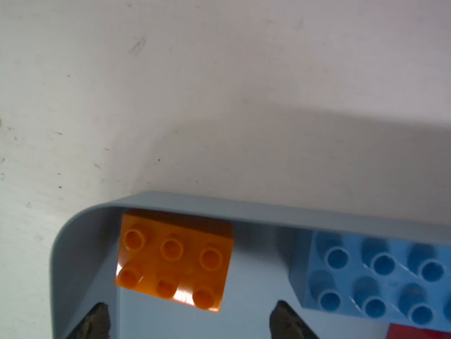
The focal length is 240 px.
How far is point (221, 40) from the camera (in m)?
0.102
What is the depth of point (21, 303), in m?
0.144
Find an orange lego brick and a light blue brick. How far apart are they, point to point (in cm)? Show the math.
Orange lego brick: pixel (174, 263), depth ≈ 10.2 cm
Light blue brick: pixel (396, 278), depth ≈ 9.2 cm
Difference in the image plane ≈ 8.5 cm
Depth difference = 10.2 − 9.2 = 1.0 cm
Total distance = √(difference in the image plane² + depth difference²) = √(8.5² + 1.0²) = 8.6 cm
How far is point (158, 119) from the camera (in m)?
0.112
